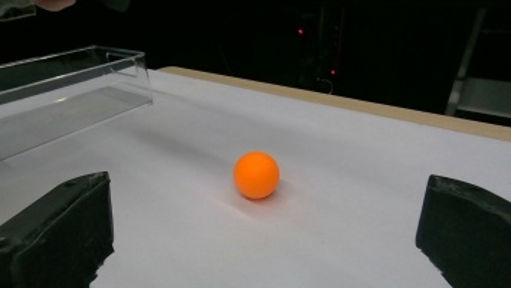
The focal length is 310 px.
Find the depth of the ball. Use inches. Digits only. 10.0
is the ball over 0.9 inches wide Yep
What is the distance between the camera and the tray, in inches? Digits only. 14.6
